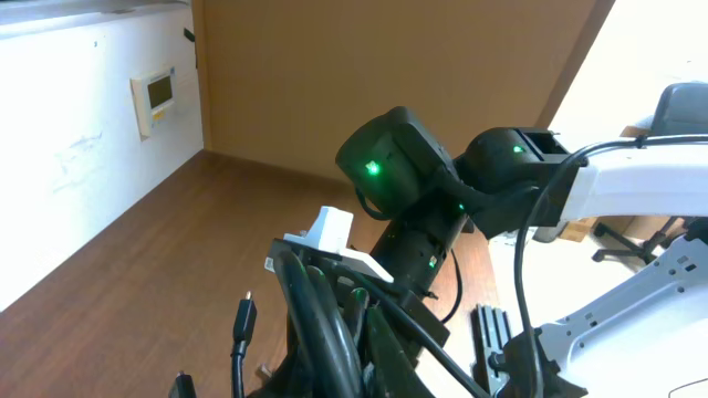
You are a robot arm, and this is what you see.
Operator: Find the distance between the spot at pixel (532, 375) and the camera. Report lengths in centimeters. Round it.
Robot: Roughly 41 centimeters
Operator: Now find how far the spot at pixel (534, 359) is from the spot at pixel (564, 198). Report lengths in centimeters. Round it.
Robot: Roughly 24 centimeters
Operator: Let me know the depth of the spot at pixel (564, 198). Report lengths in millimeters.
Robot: Roughly 279 millimeters
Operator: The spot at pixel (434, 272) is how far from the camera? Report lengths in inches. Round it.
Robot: Roughly 12 inches
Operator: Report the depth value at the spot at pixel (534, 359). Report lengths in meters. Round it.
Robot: Roughly 0.42 meters
